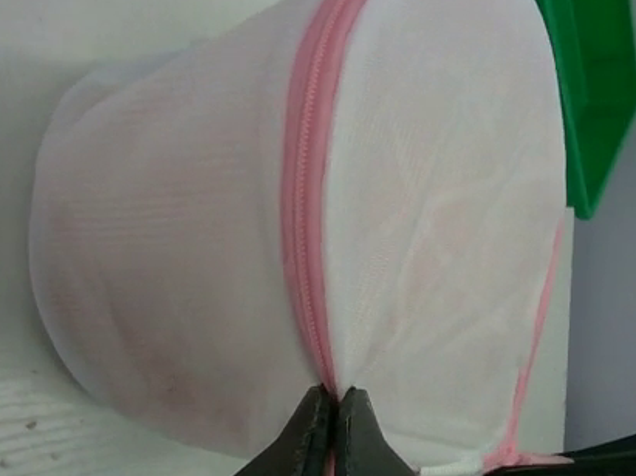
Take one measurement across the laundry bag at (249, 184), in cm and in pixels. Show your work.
True span ≈ 19.0 cm
Opposite edges: (37, 162), (560, 218)
Span in the image = √((560 - 37)² + (218 - 162)²) = 526 px
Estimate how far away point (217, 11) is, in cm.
27.9
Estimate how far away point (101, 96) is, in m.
0.215
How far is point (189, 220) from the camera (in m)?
0.148
